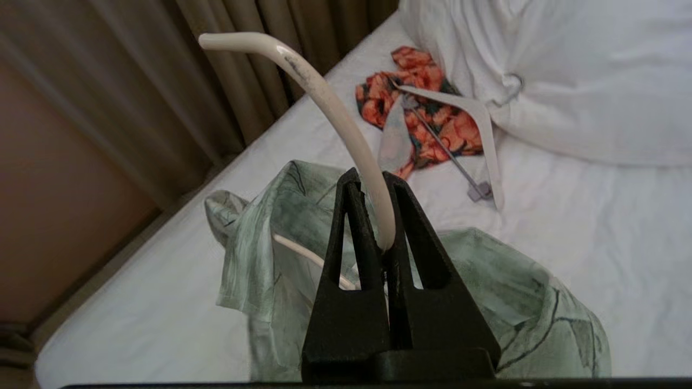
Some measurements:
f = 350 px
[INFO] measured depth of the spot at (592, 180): 75.8cm
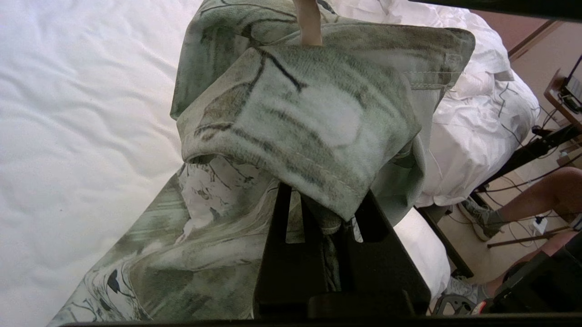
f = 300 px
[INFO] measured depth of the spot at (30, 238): 27.9cm
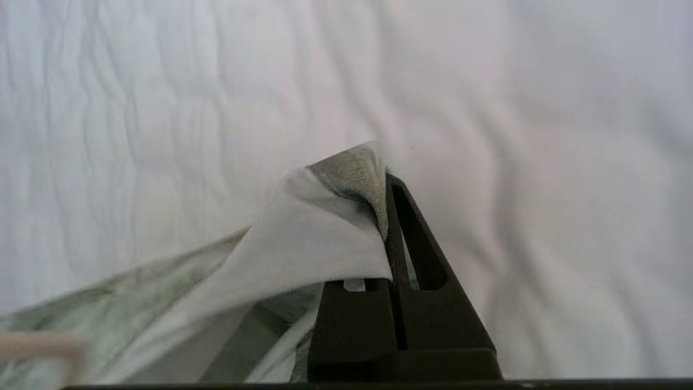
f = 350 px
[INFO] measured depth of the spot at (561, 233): 14.9cm
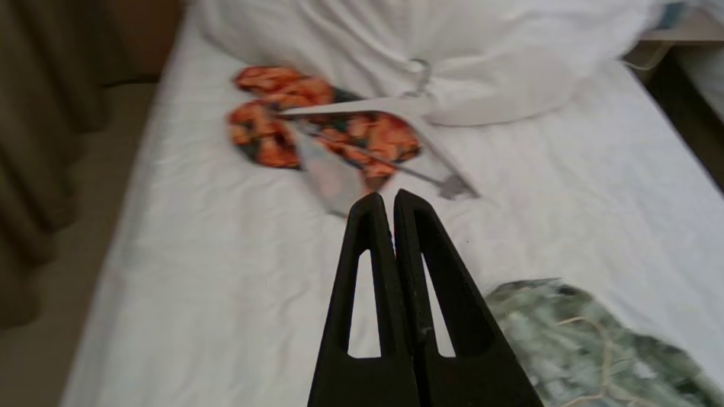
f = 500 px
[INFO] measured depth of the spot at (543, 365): 66.2cm
